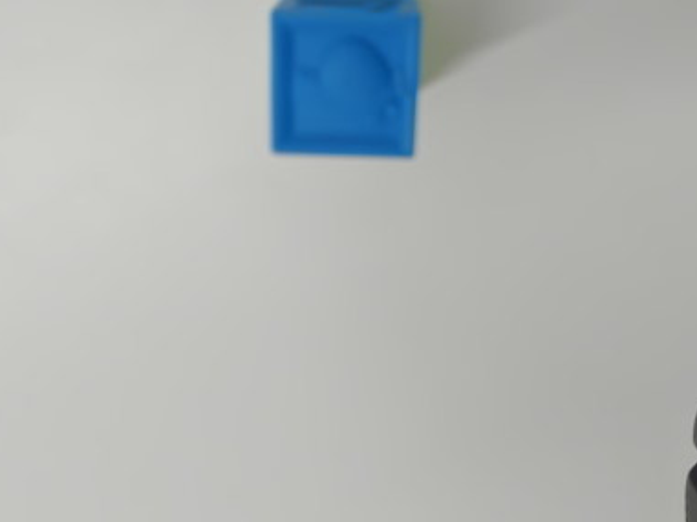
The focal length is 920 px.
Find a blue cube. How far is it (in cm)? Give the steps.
Pixel: (343, 46)
Edge pixels: (273, 71), (417, 76)
Size in pixels = sqrt((417 - 273)^2 + (76 - 71)^2) = 144 px
Real size ≈ 5.3 cm
Depth = focal length * real size / size in pixels = 920 * 5.3 / 144 = 33.9 cm
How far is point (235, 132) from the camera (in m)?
0.452
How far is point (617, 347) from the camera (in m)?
0.481
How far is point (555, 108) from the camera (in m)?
0.445
